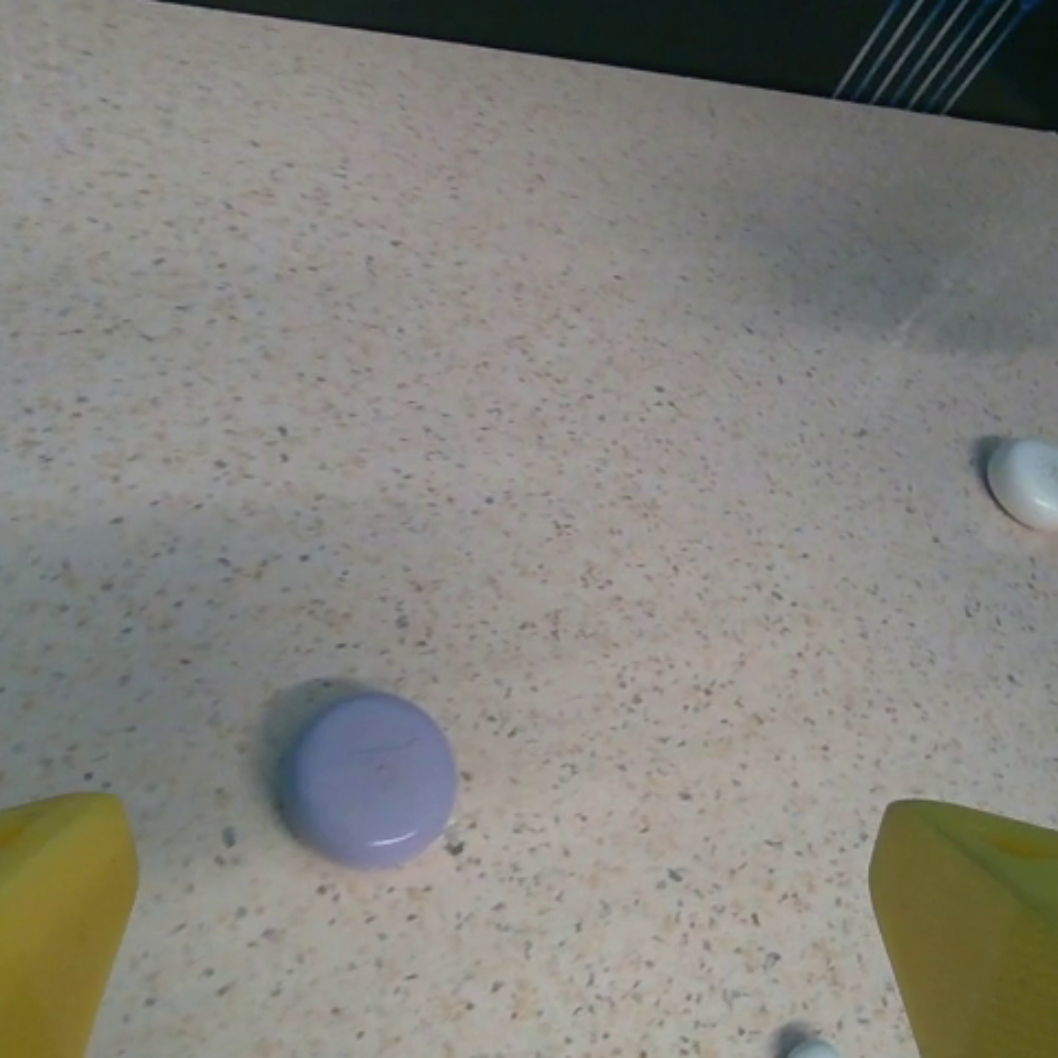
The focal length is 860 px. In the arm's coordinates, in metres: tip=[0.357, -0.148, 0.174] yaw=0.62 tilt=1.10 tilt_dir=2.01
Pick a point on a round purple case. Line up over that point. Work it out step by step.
Round purple case: pixel (369, 772)
Where the gripper would land: (299, 996)
Offset right in the image: about 0.009 m
Offset up in the image: about 0.054 m
Image right, in the arm's axes = (cos(yaw), sin(yaw)) = (cos(0.62), sin(0.62)) = (0.814, 0.581)
Image up, in the arm's axes = (-sin(yaw), cos(yaw)) = (-0.581, 0.814)
Move = offset right * image right + offset up * image up = 0.009 * (0.814, 0.581) + 0.054 * (-0.581, 0.814) = (-0.024, 0.049) m
New position = tip + move = (0.357, -0.148) + (-0.024, 0.049) = (0.333, -0.099) m
Distance to move = sqrt((-0.024)^2 + 0.049^2) = 0.055 m
Lined up before moving (within 0.02 m)? 0.055 >= 0.02, so no
